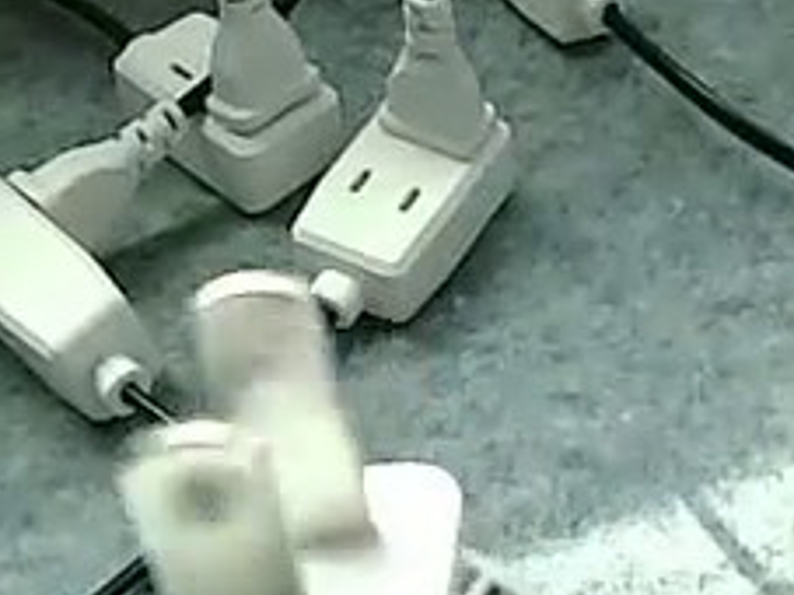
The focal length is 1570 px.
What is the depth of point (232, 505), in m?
0.073
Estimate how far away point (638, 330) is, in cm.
32.2
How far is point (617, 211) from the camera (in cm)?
34.4
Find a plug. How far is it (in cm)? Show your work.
Position in the image: (393, 218)
Endpoints: (346, 324), (470, 65)
Size in pixels = sqrt((470 - 346)**2 + (324 - 65)**2) = 287 px
Real size ~ 5.8 cm
Distance from the camera = focal length * real size / size in pixels = 1570 * 5.8 / 287 = 31.7 cm
